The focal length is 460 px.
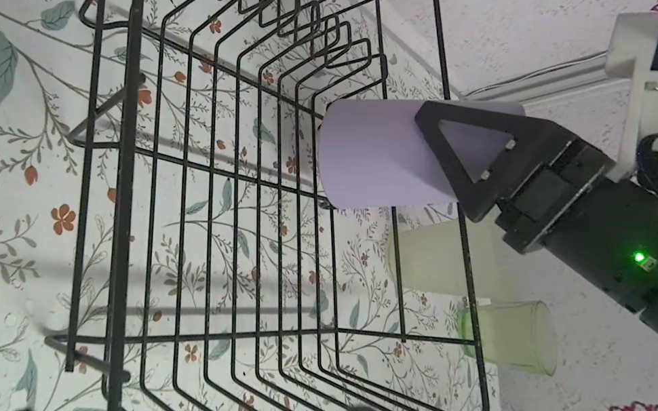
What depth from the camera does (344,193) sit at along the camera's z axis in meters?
0.38

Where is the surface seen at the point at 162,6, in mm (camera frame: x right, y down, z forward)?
(-130, -147, 330)

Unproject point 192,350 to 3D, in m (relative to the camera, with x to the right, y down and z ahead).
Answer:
(-0.098, 0.097, 0.318)

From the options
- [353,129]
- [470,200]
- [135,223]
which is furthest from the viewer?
[353,129]

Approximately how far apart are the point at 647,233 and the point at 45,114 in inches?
13.52

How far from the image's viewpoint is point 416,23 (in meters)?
0.73

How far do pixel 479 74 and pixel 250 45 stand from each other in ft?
1.89

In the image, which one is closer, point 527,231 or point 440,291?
point 527,231

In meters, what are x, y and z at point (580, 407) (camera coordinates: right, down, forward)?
(0.338, 0.268, 0.803)

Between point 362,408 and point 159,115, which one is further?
point 159,115

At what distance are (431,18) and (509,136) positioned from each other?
1.490ft

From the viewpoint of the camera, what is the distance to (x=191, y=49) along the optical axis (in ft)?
1.08

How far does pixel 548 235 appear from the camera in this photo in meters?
0.32

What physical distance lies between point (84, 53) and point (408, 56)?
1.724ft

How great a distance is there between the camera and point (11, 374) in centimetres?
21.3

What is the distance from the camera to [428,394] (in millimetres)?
608

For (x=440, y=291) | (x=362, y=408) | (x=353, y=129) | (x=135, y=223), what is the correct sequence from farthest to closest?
(x=440, y=291), (x=353, y=129), (x=135, y=223), (x=362, y=408)

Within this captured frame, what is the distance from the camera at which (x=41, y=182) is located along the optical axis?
0.23 metres

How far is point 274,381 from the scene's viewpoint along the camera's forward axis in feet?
1.26

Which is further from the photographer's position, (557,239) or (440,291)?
(440,291)

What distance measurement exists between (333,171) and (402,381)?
0.29 meters

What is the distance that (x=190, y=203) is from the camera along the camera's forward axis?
33.0cm

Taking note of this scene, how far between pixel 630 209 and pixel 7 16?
370mm
